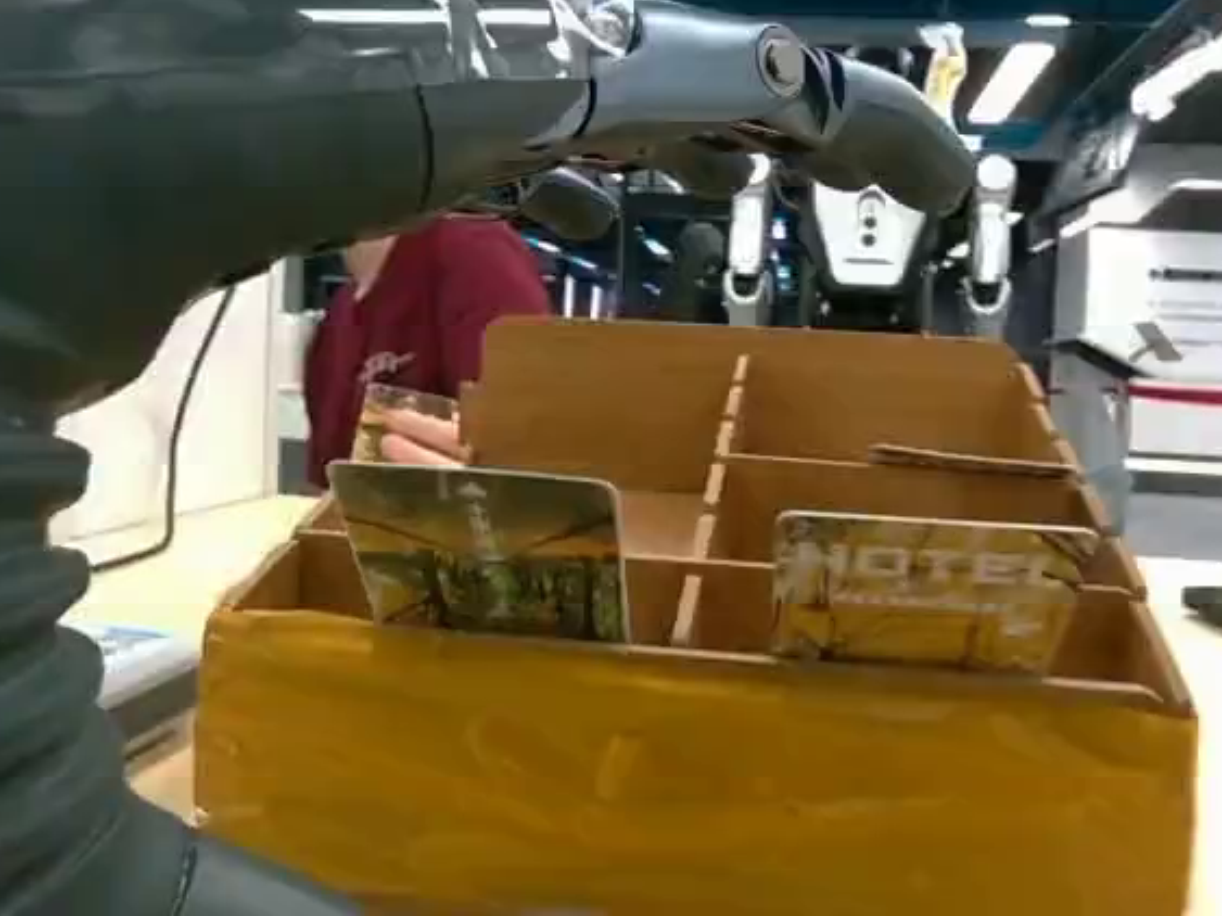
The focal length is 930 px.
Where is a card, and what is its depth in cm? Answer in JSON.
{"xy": [485, 545], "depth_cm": 18.0}
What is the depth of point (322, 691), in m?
0.190
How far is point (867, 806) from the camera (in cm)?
17.9
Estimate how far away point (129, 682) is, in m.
0.265
